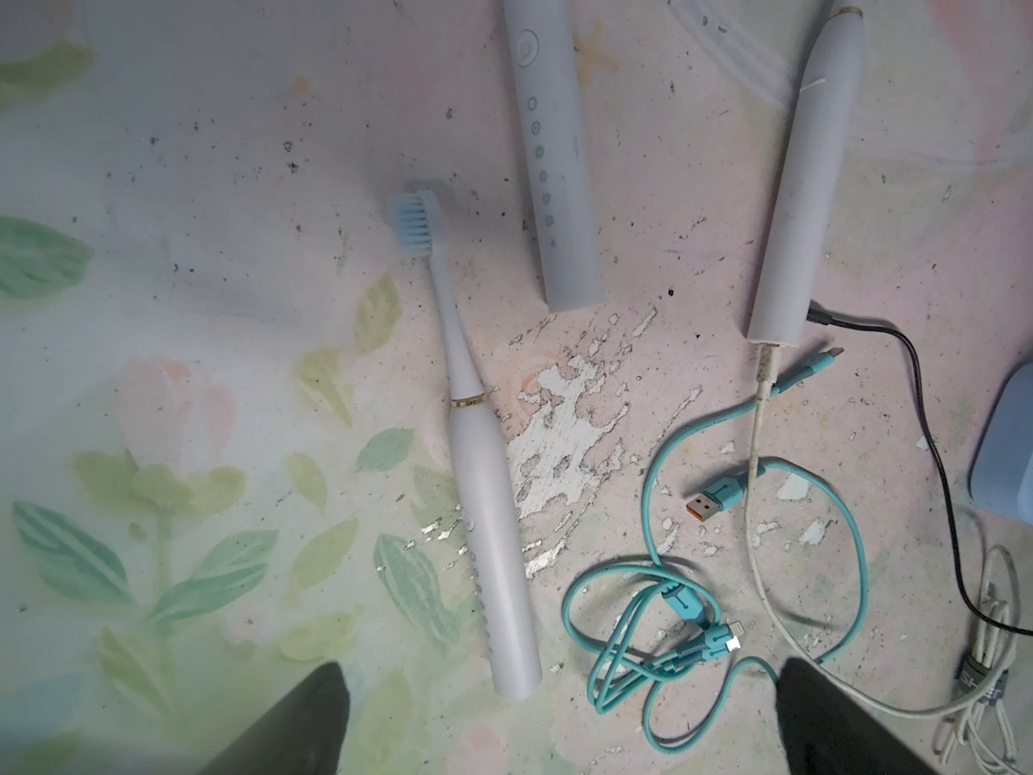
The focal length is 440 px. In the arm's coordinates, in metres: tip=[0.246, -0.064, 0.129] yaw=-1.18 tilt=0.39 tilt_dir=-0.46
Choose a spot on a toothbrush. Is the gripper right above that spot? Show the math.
Toothbrush: at (477, 443)
Where the gripper would land: (493, 497)
Gap right in the image ≈ -0.005 m
Gap up in the image ≈ 0.022 m
Image right, in the arm's axes = (cos(yaw), sin(yaw)) = (cos(-1.18), sin(-1.18)) = (0.381, -0.925)
Image up, in the arm's axes = (-sin(yaw), cos(yaw)) = (0.925, 0.381)
Move = gap right * image right + gap up * image up = -0.005 * (0.381, -0.925) + 0.022 * (0.925, 0.381) = (0.018, 0.013) m
Target = tip + move = (0.246, -0.064) + (0.018, 0.013) = (0.264, -0.051) m
Length of the move = sqrt(0.018^2 + 0.013^2) = 0.022 m
Lined up (within 0.02 m)? 0.022 >= 0.02, so no
